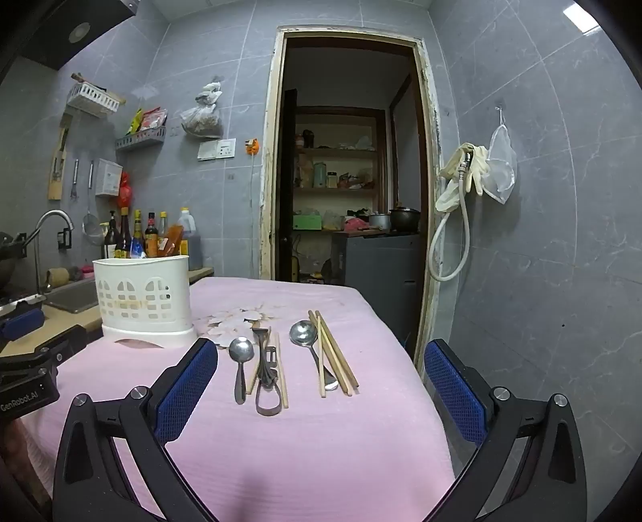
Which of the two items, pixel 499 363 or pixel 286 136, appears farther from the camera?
pixel 286 136

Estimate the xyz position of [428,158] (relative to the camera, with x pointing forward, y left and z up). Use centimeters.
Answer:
(95.6, -49.5, 49.6)

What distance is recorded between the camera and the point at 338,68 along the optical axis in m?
1.638

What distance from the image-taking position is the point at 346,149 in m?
2.091

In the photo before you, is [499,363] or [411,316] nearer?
[499,363]

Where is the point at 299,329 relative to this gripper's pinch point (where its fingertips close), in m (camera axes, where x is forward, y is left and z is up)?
(0.238, 0.029, -0.055)

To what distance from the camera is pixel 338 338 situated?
361 mm

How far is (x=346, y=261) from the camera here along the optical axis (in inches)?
52.94

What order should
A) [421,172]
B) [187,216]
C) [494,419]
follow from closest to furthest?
1. [494,419]
2. [187,216]
3. [421,172]

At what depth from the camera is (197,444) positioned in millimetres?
143

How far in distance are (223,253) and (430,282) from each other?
2.952ft

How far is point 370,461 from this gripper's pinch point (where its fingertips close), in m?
0.115

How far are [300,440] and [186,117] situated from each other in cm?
112.1

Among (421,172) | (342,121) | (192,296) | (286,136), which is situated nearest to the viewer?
(192,296)

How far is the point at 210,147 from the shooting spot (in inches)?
35.22

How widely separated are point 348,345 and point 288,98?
1.924 m

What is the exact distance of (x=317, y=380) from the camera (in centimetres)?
26.1

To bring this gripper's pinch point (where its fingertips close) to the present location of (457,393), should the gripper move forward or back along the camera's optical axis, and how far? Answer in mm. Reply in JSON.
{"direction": "back", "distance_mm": 57}

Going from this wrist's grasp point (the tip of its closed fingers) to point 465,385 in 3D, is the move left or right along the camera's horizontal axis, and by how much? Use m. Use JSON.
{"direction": "right", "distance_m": 0.051}

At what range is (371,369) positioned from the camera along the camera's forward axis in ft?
0.911

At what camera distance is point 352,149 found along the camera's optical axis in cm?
209.2

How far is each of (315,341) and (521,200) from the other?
73.4cm

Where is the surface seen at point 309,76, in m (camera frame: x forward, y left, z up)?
(1.813, 0.080, 1.811)

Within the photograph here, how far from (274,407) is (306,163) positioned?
2.248 meters

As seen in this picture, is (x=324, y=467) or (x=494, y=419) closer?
(x=494, y=419)

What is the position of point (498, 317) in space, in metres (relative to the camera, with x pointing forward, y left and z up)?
(0.671, -0.615, -0.166)

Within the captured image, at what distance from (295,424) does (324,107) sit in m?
2.481
